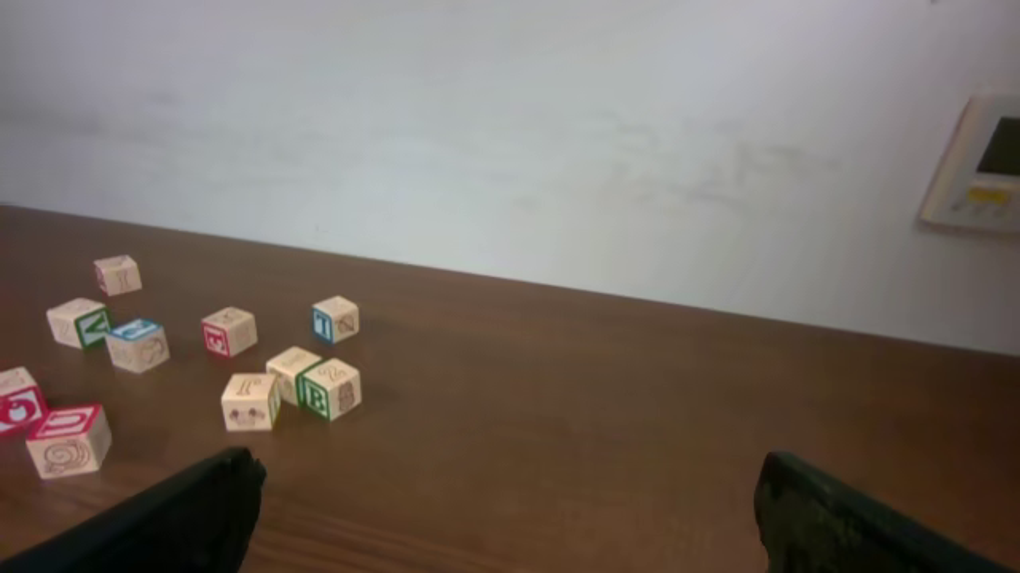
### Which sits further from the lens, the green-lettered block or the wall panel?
The wall panel.

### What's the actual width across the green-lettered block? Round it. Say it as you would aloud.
Two inches.

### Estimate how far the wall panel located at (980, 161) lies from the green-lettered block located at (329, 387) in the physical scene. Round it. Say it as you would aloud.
Twenty-five inches.

